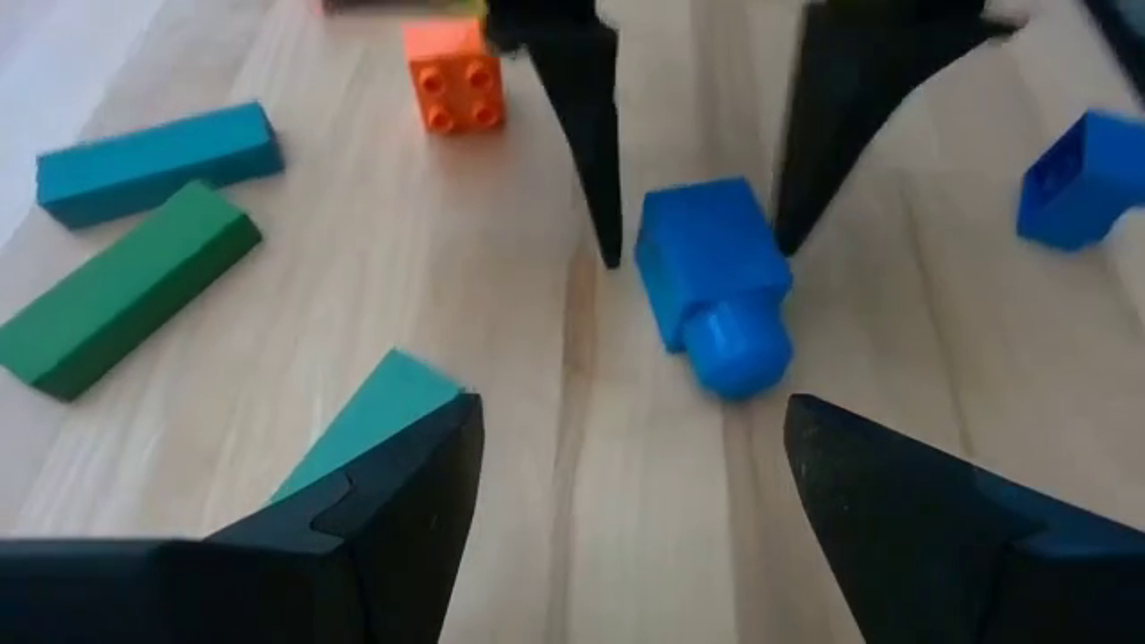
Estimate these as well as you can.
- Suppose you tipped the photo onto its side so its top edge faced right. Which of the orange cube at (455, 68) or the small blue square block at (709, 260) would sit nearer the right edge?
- The orange cube.
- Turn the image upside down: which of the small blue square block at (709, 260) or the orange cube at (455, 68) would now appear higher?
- The small blue square block.
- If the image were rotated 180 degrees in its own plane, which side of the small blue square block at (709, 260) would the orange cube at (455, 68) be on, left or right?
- Right.
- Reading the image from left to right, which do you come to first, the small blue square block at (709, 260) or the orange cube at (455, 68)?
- The orange cube.
